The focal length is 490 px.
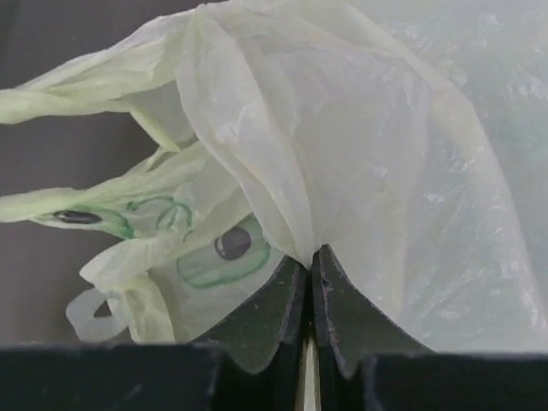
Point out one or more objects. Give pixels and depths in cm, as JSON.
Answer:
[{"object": "bag", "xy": [473, 131], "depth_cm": 25.9}]

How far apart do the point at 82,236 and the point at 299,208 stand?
0.775ft

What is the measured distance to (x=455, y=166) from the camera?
0.257 meters

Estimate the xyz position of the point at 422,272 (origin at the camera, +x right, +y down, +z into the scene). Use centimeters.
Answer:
(7.8, 3.5, 25.2)

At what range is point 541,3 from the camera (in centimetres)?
25.9

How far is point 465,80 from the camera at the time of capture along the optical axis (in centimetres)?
26.4

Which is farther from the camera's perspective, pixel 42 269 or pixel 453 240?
pixel 42 269

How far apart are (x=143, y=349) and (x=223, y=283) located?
0.902ft

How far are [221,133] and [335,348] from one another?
0.104 m

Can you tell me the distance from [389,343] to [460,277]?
19.3 centimetres

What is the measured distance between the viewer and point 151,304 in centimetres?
31.0

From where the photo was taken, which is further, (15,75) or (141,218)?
(15,75)

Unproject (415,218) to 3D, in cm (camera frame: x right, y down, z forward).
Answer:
(7.4, 0.7, 24.9)

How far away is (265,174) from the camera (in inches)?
6.15

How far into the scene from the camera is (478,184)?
25.7 cm

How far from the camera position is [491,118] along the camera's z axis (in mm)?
266

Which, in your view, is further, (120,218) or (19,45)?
(19,45)

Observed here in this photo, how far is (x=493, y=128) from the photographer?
10.48 inches
